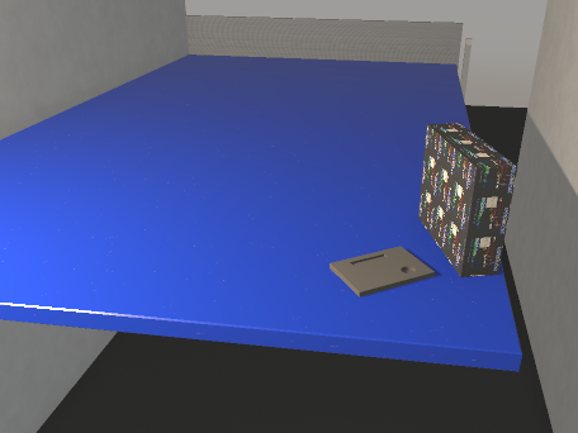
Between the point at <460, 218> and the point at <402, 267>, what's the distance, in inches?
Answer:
4.4
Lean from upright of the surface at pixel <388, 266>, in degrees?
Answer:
90
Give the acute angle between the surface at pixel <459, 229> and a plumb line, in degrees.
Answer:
0
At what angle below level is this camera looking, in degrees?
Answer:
25
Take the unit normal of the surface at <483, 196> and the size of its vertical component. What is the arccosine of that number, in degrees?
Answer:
90
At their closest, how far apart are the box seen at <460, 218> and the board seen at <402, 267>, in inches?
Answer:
1.5
